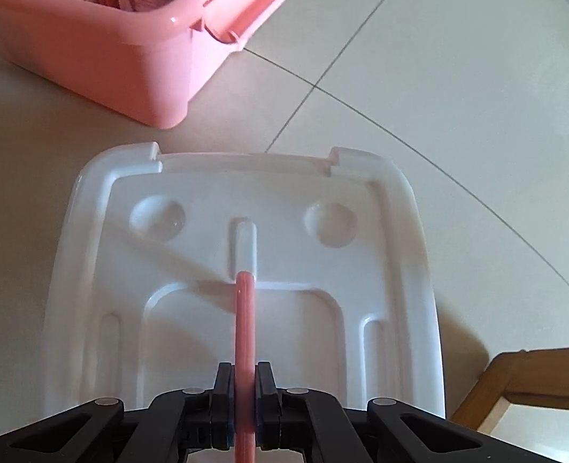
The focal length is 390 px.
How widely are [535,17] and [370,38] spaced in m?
0.416

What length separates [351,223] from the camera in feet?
0.566

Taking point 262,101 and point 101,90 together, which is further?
point 262,101

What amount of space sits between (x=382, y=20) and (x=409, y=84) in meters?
0.102

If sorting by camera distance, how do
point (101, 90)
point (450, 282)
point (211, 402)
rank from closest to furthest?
point (211, 402) < point (101, 90) < point (450, 282)

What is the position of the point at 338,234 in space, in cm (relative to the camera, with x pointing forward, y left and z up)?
(17.1, -2.3, -0.1)

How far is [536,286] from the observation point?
364 millimetres

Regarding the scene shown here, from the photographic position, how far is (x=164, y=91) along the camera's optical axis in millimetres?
272

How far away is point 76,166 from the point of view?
309 millimetres

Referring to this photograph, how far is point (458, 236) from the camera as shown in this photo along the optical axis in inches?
14.09

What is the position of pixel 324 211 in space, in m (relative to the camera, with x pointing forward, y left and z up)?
(0.173, -0.017, 0.009)

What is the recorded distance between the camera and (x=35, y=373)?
0.255 m

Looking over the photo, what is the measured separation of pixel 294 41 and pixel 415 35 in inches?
6.37

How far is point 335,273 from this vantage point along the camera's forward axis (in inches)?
6.53

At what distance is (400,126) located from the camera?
381mm

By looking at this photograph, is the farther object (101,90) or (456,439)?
(101,90)

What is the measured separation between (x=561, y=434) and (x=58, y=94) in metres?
0.644

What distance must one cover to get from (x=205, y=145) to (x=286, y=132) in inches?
2.76

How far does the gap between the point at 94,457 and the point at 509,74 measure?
588 millimetres

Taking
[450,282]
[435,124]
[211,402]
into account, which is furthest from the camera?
[435,124]

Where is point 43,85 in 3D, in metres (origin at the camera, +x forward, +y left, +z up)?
(0.326, 0.233, 0.153)

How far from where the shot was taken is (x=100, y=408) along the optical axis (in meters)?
0.075
